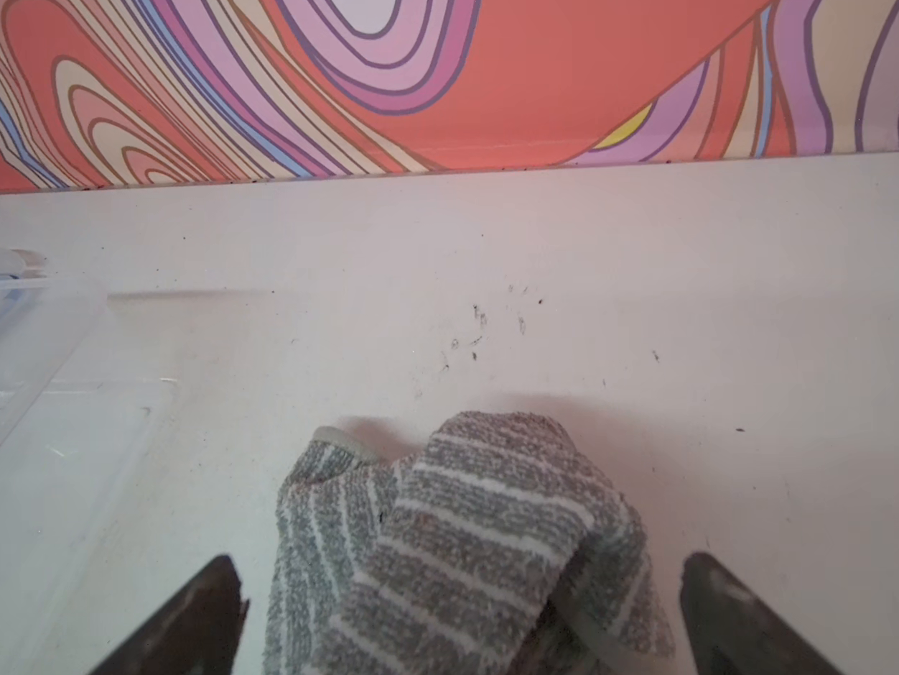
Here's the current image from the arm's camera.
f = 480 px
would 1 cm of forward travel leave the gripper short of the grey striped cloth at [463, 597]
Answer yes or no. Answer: Yes
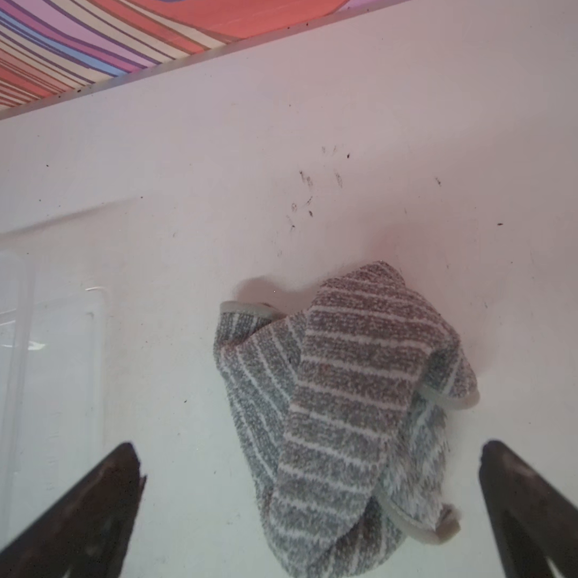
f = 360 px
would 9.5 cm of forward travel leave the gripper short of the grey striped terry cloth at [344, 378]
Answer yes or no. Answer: No
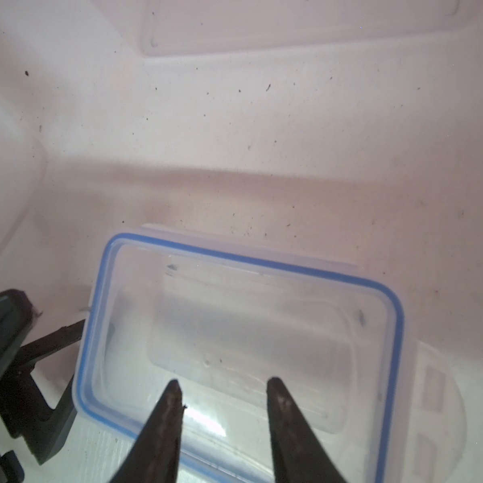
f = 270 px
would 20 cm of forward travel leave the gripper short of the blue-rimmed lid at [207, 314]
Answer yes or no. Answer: No
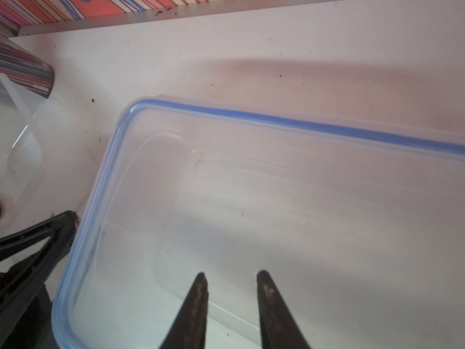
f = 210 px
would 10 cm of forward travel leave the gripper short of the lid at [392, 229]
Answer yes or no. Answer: No
